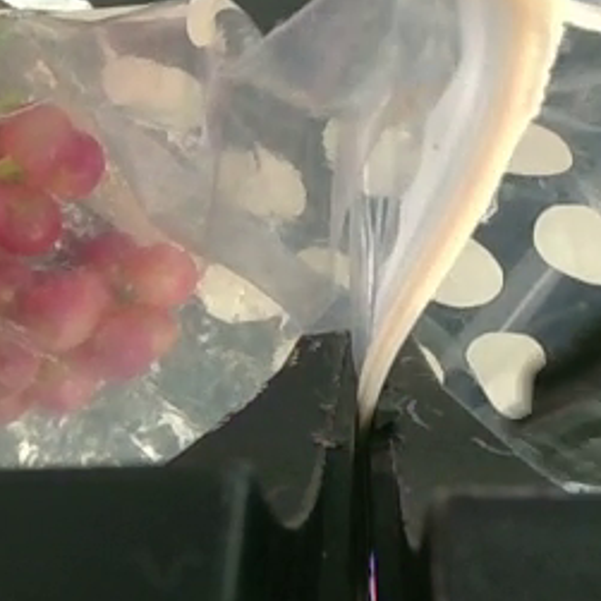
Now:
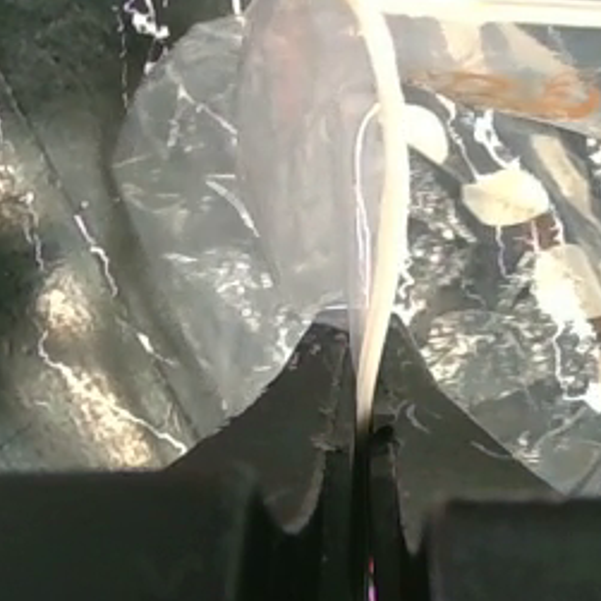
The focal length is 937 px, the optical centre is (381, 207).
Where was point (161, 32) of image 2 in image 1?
out of view
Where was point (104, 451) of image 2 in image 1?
out of view
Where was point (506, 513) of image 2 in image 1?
on the gripper
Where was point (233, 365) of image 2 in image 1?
out of view
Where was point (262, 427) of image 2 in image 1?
on the gripper
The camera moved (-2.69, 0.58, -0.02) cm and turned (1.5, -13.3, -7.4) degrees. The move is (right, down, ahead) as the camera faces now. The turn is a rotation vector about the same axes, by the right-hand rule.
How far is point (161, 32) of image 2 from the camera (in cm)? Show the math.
Same point in image 1: out of view, so can't triangulate
Estimated depth ~ 26.6 cm
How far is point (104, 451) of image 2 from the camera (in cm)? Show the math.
Same point in image 1: out of view, so can't triangulate
Estimated depth ~ 26.1 cm
